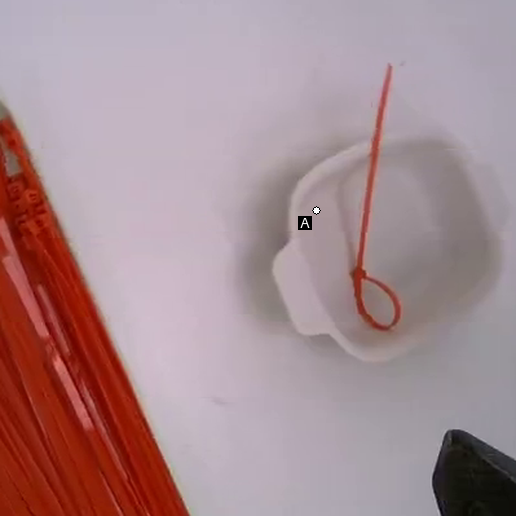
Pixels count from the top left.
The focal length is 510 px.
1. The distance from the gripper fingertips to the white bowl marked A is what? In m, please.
0.313 metres
